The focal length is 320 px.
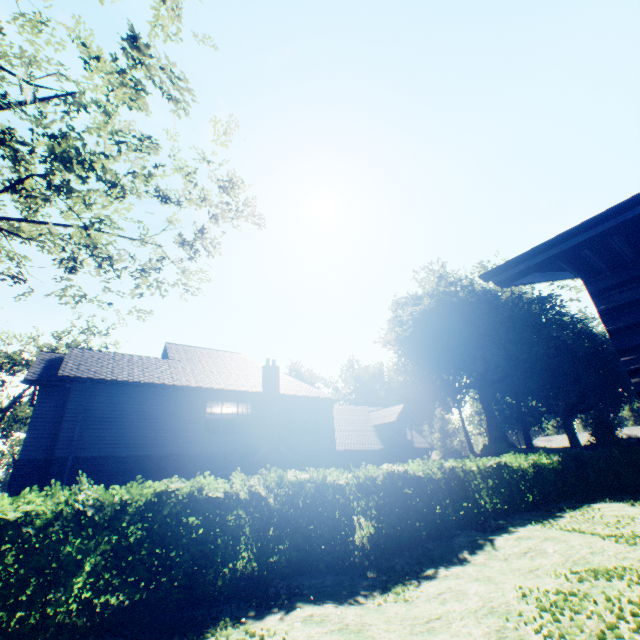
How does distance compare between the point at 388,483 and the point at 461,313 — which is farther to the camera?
the point at 461,313

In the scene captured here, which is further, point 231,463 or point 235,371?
point 235,371

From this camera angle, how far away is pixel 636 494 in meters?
17.2

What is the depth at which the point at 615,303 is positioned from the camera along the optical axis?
365 cm

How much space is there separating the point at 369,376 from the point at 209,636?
71503 millimetres

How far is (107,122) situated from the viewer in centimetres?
834

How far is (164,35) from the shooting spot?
670 centimetres

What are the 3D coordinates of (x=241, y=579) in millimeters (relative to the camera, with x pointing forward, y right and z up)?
(7594, -1863, -6158)

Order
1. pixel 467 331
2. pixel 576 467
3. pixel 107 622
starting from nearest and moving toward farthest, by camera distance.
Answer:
pixel 107 622 < pixel 576 467 < pixel 467 331

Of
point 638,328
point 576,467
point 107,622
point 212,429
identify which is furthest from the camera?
point 212,429

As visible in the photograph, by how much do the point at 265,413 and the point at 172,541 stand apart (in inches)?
485

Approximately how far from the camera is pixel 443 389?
54875mm

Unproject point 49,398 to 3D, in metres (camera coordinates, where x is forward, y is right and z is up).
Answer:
(14.60, -12.34, -3.58)

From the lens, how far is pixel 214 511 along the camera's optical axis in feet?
24.6

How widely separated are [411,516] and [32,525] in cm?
1011

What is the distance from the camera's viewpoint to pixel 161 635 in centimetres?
532

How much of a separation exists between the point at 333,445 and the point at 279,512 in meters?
14.0

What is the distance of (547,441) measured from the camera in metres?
64.3

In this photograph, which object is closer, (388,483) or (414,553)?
(414,553)

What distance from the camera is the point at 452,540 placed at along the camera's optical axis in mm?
10320

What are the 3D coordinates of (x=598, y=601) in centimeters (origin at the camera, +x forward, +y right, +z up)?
(576, 501, -507)

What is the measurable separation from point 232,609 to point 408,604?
11.6 ft

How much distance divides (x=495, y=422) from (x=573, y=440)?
17.1m
